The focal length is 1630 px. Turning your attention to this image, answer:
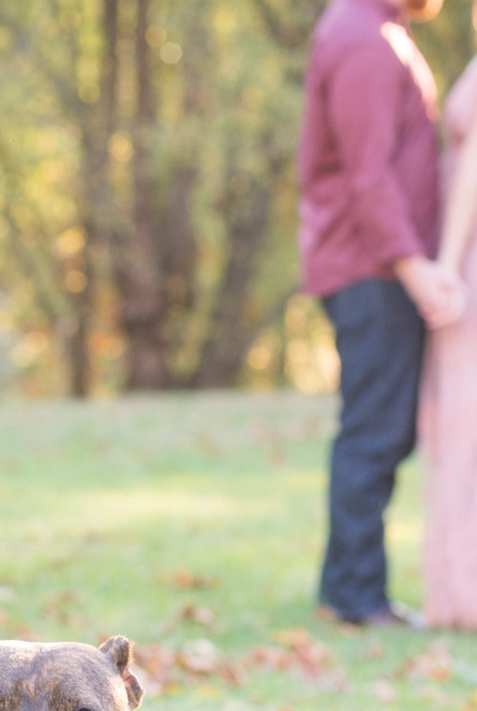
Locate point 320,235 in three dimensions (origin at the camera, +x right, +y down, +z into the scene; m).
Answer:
(0.37, -0.54, 7.44)

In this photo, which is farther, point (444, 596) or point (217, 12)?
point (217, 12)

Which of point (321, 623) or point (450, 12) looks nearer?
point (321, 623)

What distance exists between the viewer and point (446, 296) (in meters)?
7.20

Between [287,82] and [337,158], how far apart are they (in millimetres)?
13259

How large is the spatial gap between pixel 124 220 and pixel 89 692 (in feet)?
62.3

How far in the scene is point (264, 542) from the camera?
30.7ft

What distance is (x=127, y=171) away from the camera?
72.8 ft

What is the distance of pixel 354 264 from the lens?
7.32 metres

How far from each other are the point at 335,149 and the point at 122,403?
11.1m

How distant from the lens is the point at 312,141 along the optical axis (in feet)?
24.4

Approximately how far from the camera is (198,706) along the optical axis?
573cm

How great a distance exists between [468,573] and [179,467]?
5700mm

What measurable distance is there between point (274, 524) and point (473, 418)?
2.86 m

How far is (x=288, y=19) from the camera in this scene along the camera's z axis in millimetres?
21754

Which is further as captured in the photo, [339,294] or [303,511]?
[303,511]

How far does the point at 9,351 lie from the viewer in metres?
39.7

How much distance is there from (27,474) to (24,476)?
0.12 m

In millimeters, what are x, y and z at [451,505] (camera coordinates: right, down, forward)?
(978, 691, 7540)

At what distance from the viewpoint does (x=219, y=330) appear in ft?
75.6

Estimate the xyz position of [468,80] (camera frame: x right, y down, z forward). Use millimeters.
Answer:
(1030, -1232, 7466)

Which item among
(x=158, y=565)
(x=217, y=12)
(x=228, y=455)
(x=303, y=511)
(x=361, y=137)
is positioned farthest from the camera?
(x=217, y=12)

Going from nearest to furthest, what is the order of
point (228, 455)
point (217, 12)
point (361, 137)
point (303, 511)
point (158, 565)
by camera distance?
1. point (361, 137)
2. point (158, 565)
3. point (303, 511)
4. point (228, 455)
5. point (217, 12)
